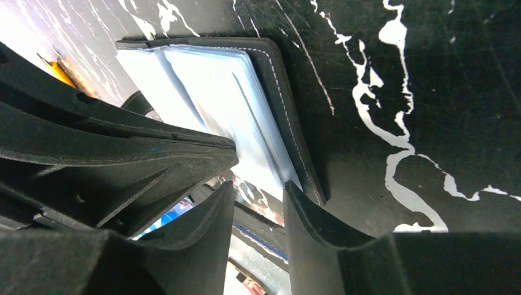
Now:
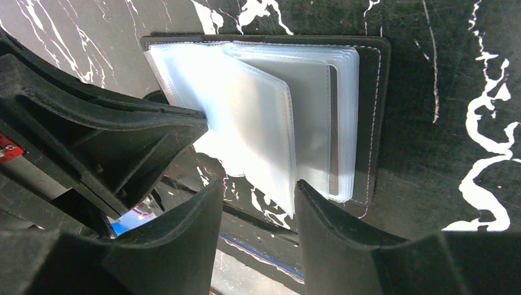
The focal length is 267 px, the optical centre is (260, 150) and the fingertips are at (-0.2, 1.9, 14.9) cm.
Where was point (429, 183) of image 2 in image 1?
[358, 180]
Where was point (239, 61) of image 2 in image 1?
[174, 69]
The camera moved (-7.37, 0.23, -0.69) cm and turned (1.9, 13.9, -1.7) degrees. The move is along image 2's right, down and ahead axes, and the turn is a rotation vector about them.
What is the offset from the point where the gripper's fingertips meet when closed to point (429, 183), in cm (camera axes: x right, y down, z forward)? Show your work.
In image 1: (358, 180)
Lens distortion: small
Without the rotation = (358, 180) rotated by (-1.9, -13.9, 1.7) degrees = (289, 189)
Parallax in x = 289 - 429 = -140 px
Pixels from centre = 289 - 260 = 29 px
Depth = (focal length * move right - pixels from centre * move ahead) / parallax = (267 * (-7.37) - 29 * (-0.69)) / (-140) = (-1967.79 - (-20.01)) / (-140) = -1947.78 / (-140) = 13.9 cm
Right of the camera = (x - centre x) * depth / focal length = (429 - 260) * 13.9 / 267 = 8.8 cm
Down from the camera = (y - centre y) * depth / focal length = (183 - 150) * 13.9 / 267 = 1.7 cm
From the fingertips = (right, down, depth) - fingertips = (8.8, 1.7, 13.9) - (-0.2, 1.9, 14.9) = (9.0, -0.2, -1.0) cm
Between the fingers? no
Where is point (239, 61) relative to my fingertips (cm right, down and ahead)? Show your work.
In image 1: (174, 69)
Lens distortion: small
Without the rotation = (174, 69) rotated by (-1.9, -13.9, 1.7) degrees = (99, 66)
Parallax in x = 99 - 239 = -140 px
Pixels from centre = 99 - 260 = -161 px
Depth = (focal length * move right - pixels from centre * move ahead) / parallax = (267 * (-7.37) - (-161) * (-0.69)) / (-140) = (-1967.79 - 111.09) / (-140) = -2078.88 / (-140) = 14.8 cm
Right of the camera = (x - centre x) * depth / focal length = (239 - 260) * 14.8 / 267 = -1.2 cm
Down from the camera = (y - centre y) * depth / focal length = (61 - 150) * 14.8 / 267 = -4.9 cm
From the fingertips = (right, down, depth) - fingertips = (-1.2, -4.9, 14.8) - (-0.2, 1.9, 14.9) = (-1.0, -6.8, -0.1) cm
Between the fingers? no
